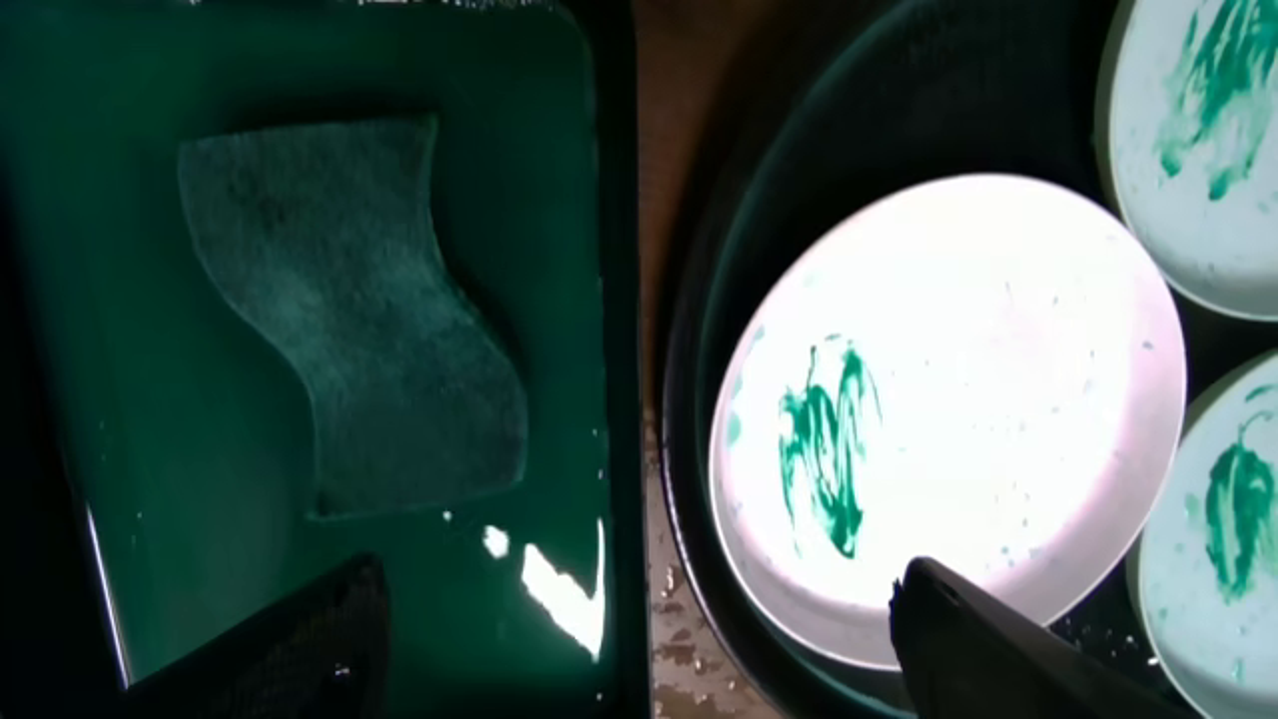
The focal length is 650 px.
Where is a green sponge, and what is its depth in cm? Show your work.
Position in the image: (304, 196)
Edges: (297, 127), (420, 506)
Apparent span = sqrt((420 - 297)^2 + (506 - 127)^2) = 398 px
True span: about 11.6 cm
Depth = focal length * true span / apparent span = 650 * 11.6 / 398 = 18.9 cm
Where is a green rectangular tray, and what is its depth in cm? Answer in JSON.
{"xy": [162, 402], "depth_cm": 20.8}
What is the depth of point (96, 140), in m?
0.19
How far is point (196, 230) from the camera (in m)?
0.18
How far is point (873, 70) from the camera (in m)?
0.22
